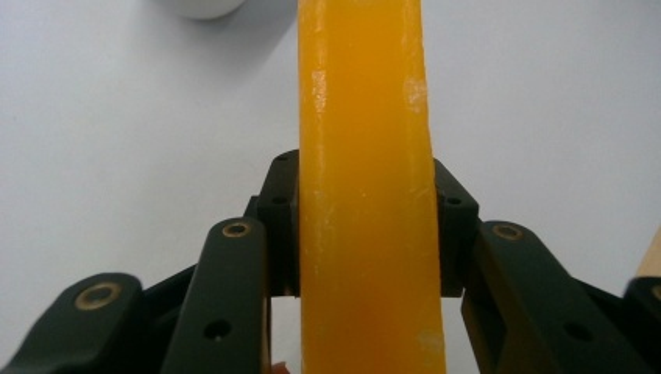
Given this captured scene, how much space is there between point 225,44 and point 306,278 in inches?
7.06

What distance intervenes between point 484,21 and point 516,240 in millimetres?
189

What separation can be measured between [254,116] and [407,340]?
15.9cm

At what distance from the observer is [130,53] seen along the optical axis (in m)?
0.21

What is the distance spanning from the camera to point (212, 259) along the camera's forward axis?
67 mm

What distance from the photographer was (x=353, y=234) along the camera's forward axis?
0.251 feet

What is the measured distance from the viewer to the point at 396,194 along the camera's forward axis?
0.08m

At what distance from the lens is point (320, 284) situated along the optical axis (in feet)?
0.25

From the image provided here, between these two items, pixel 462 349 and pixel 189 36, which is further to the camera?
pixel 189 36

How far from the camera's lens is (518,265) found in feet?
0.21

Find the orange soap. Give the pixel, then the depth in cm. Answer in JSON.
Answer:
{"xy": [367, 194], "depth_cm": 7.7}

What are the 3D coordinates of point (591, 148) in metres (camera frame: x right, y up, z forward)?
(0.154, 0.023, 0.198)

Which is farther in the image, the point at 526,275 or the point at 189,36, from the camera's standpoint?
the point at 189,36

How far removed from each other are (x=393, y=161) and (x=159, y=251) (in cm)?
15.7

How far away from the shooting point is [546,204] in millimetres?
192

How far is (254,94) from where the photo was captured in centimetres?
20.2

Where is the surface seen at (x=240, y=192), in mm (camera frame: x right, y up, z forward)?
(-51, -3, 191)

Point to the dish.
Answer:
(203,8)

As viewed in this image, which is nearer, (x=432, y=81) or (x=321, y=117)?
(x=321, y=117)
